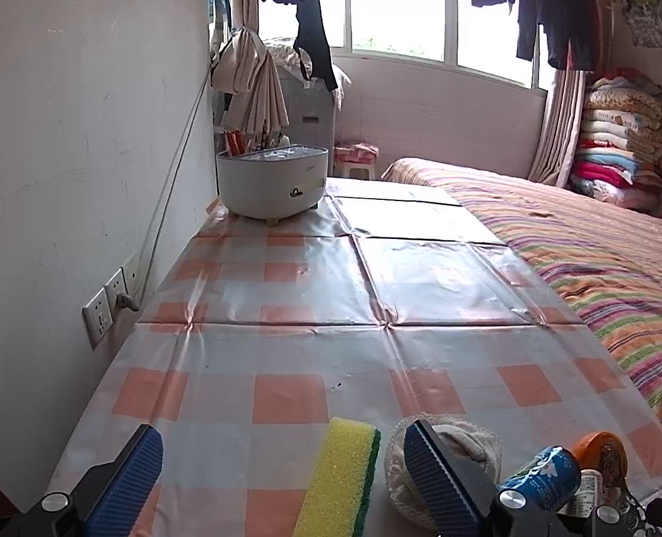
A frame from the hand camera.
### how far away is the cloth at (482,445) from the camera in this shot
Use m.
about 0.198 m

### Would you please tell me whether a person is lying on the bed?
No, nobody is lying on the bed.

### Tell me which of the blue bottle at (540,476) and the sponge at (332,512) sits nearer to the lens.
the sponge

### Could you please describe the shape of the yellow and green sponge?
The sponge is a rectangular block.

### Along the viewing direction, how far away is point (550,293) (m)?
about 0.493 m

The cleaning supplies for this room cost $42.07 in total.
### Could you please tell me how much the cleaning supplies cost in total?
$42.07 in total

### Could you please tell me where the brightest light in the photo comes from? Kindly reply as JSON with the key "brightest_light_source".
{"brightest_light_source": "windows"}

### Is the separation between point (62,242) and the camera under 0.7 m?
yes

